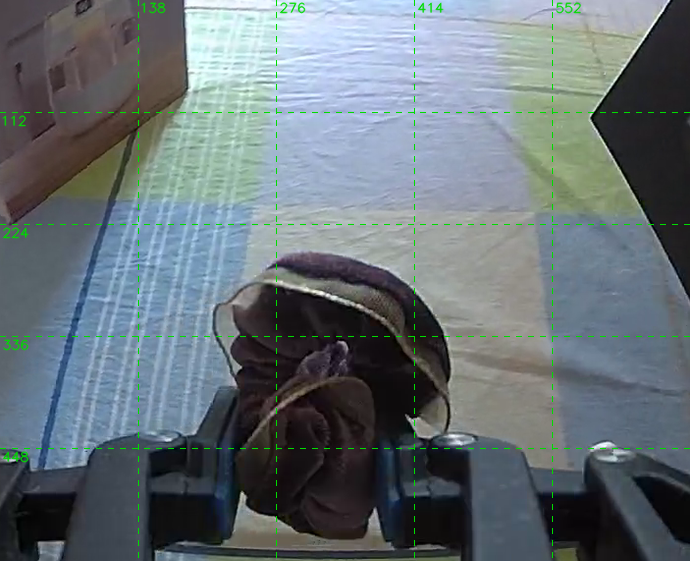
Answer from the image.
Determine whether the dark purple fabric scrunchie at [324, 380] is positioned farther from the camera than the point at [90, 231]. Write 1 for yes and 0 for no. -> 0
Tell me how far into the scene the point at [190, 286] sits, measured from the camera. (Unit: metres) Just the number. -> 0.332
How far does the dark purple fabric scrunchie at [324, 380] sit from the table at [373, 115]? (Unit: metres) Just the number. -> 0.307
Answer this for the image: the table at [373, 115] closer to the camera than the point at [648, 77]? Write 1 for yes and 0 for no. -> 0
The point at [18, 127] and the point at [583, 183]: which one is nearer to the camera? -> point at [18, 127]
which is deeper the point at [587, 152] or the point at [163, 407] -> point at [587, 152]
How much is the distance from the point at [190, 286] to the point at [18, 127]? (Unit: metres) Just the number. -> 0.109
